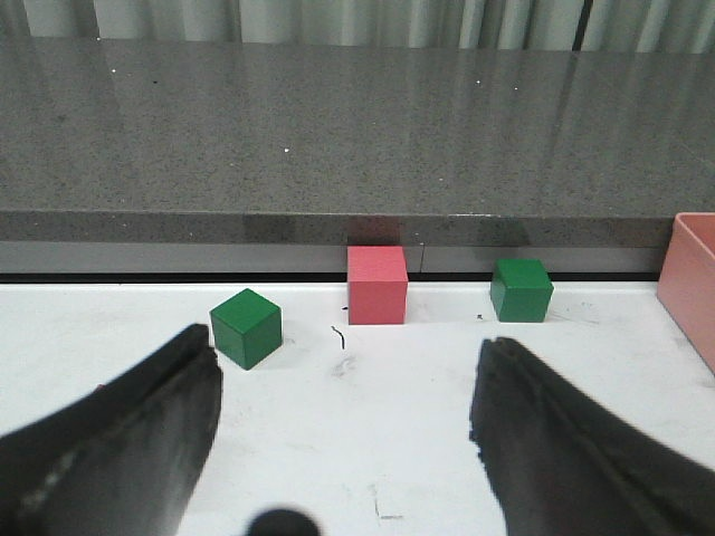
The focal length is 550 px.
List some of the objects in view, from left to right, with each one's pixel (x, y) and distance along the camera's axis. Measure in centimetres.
- green cube: [247, 326]; 50.1 cm
- red block: [377, 276]; 54.6 cm
- green cube: [521, 289]; 56.2 cm
- pink box: [686, 286]; 56.5 cm

